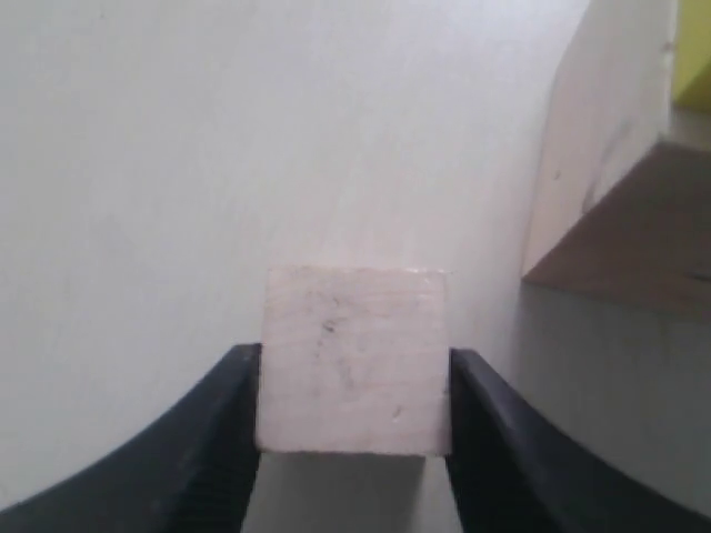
What's the small wood cube near (353,372)'s width (cm)? A grasp on the small wood cube near (353,372) requires a jaw opening of about 3.9 centimeters.
